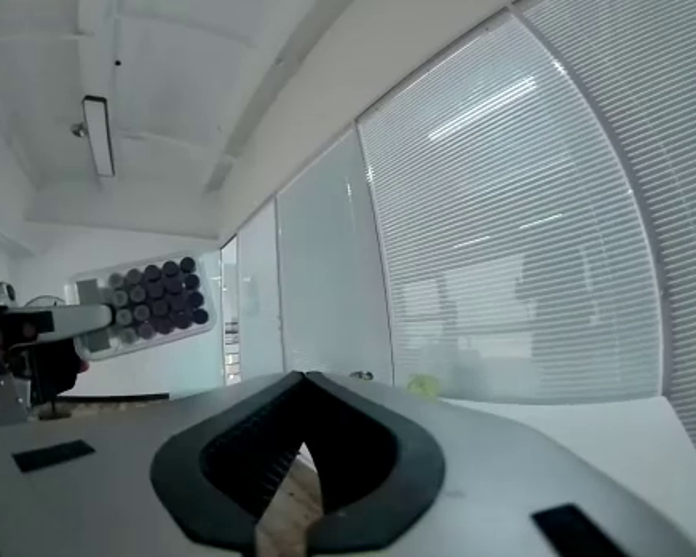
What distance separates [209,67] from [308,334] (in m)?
2.287

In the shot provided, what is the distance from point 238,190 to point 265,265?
1.188 meters

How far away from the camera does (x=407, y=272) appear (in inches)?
41.83

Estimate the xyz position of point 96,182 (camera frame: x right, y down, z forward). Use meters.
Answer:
(-3.244, -1.166, 1.985)

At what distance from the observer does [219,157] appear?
8.037 ft

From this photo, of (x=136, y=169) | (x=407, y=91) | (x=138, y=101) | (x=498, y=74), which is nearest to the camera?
(x=498, y=74)

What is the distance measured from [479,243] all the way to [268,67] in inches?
83.20

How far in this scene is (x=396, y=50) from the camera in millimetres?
967

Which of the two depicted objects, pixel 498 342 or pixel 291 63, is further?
pixel 291 63

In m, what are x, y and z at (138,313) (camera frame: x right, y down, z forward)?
(-0.224, 0.045, 0.205)

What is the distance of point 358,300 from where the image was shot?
1.270 meters

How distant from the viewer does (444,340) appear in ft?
3.095

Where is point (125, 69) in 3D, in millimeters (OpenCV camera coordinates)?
(-1789, -1683, 1024)

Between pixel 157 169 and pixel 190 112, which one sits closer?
pixel 190 112

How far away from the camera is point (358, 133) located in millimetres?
1236

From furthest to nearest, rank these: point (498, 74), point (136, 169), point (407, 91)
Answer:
point (136, 169), point (407, 91), point (498, 74)

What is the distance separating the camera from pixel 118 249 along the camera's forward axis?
7.172 ft

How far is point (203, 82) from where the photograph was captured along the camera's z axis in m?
1.456

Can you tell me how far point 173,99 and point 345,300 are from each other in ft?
7.790

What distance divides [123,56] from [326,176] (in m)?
1.988

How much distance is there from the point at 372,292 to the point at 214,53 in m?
2.164

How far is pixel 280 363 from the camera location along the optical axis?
181.2 cm
